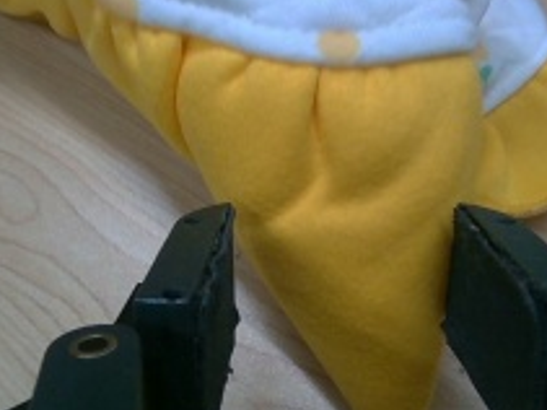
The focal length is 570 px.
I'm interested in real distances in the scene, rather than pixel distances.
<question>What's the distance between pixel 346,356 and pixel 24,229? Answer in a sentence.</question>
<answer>I get 0.100 m.</answer>
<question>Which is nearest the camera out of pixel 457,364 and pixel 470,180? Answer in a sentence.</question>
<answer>Pixel 470,180 is in front.</answer>
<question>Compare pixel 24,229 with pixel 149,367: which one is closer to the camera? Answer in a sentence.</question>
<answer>I'd say pixel 149,367.</answer>
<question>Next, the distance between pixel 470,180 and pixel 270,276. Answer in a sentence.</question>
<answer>I get 0.038 m.</answer>
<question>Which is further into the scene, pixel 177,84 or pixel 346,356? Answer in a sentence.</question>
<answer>Pixel 177,84 is the more distant one.</answer>
